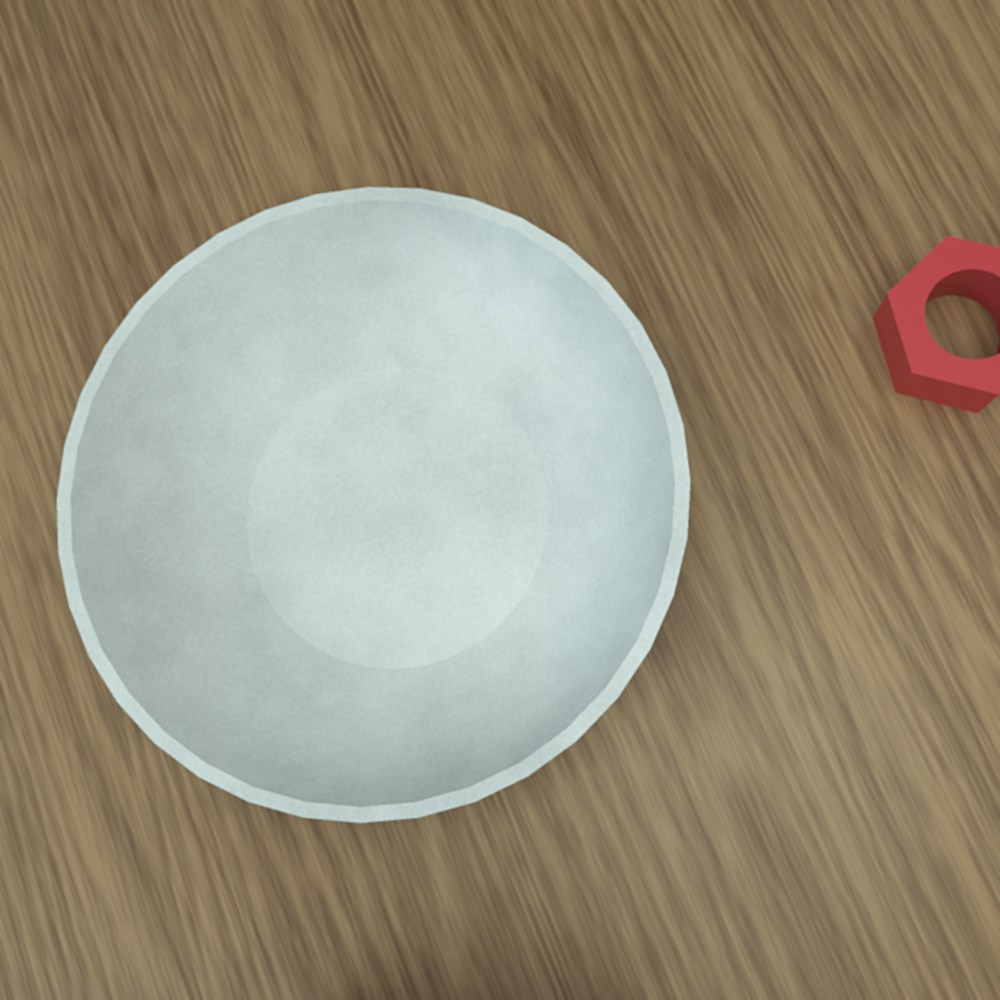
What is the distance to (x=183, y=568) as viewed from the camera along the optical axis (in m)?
0.27

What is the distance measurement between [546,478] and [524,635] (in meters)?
0.04

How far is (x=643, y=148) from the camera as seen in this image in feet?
0.95

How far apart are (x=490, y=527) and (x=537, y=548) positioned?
0.01 m

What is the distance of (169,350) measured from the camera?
0.27 meters

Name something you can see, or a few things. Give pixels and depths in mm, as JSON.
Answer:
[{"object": "nut", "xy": [913, 341], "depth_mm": 258}]

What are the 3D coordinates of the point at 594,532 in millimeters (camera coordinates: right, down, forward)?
(21, 7, 263)

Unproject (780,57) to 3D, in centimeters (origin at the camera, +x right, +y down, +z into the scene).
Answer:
(6.8, -10.7, 29.0)

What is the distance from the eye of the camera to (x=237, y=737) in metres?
0.25

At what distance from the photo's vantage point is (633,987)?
0.26 metres

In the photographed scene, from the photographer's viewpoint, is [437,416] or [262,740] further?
[437,416]

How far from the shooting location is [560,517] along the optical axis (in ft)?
0.89

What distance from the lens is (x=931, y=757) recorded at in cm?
25.9

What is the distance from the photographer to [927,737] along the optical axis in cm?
26.0

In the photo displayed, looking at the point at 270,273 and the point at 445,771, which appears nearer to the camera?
the point at 445,771

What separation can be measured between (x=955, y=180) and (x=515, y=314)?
10.9cm

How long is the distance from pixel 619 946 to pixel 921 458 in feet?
0.42
